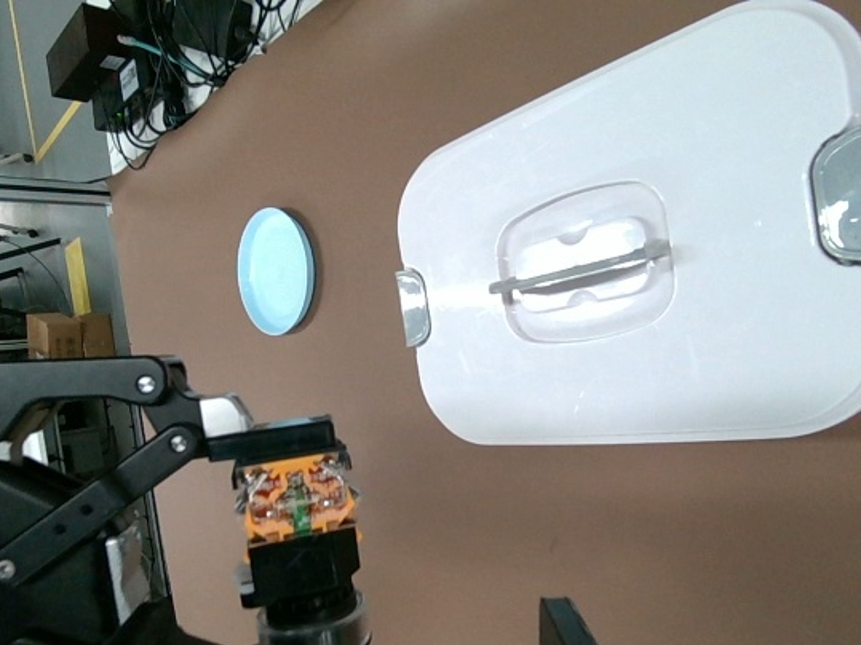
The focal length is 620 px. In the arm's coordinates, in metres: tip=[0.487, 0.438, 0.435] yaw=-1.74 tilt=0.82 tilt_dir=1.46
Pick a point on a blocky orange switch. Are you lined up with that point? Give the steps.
Blocky orange switch: pixel (297, 498)
Spot straight below the gripper: (735, 431)
Offset right in the picture ≈ -0.027 m
Offset up in the picture ≈ 0.024 m, after correcting for the viewing angle (in raw pixels, the point is below the landing spot)
Picture right, in the arm's axes = (cos(yaw), sin(yaw)) = (cos(-1.74), sin(-1.74)) = (-0.168, -0.986)
Picture up, in the arm's axes = (-sin(yaw), cos(yaw)) = (0.986, -0.168)
Move = offset right × picture right + offset up × picture up = -0.027 × (-0.168, -0.986) + 0.024 × (0.986, -0.168) = (0.028, 0.023) m
Target = tip + move = (0.487, 0.438) + (0.028, 0.023) = (0.515, 0.461) m
Length of the move = √(0.028² + 0.023²) = 0.036 m
Lined up (within 0.02 m)? 0.036 ≥ 0.02, so no
